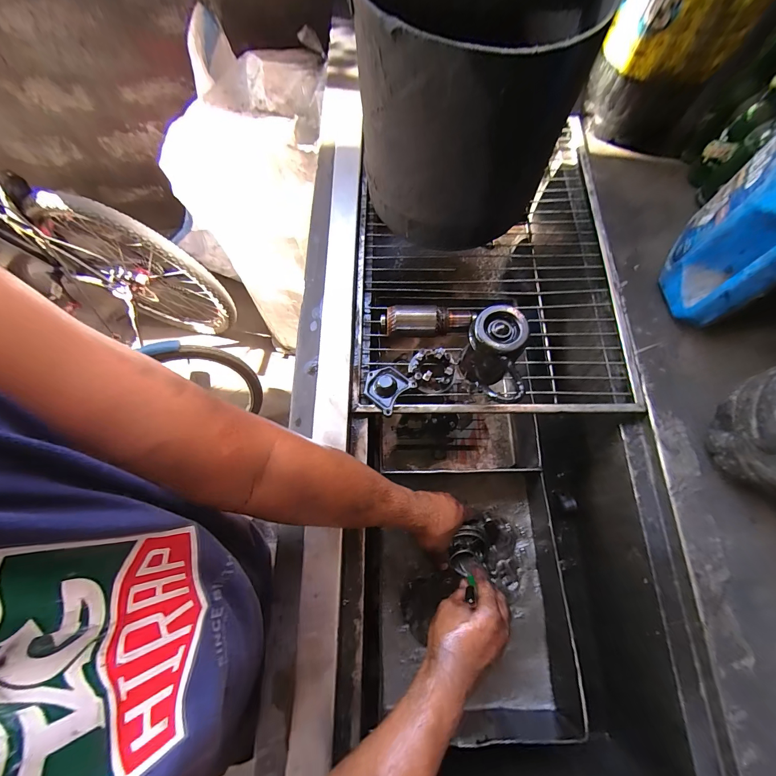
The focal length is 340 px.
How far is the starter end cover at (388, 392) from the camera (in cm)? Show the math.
Endpoints: (400, 371), (372, 404)
True size ≈ 6.5 cm
Apparent size = √((400 − 372)² + (404 − 371)²) = 43 px
Distance = focal length × true size / apparent size = 340 × 6.5 / 43 = 51.4 cm
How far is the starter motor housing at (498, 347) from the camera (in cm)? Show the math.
Endpoints: (500, 303), (500, 402)
True size ≈ 13.5 cm
Apparent size = 402 − 303 = 99 px
Distance = focal length × true size / apparent size = 340 × 13.5 / 99 = 46.4 cm
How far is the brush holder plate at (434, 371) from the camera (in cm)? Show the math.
Endpoints: (407, 371), (455, 371)
True size ≈ 7.3 cm
Apparent size = 455 − 407 = 48 px
Distance = focal length × true size / apparent size = 340 × 7.3 / 48 = 51.7 cm
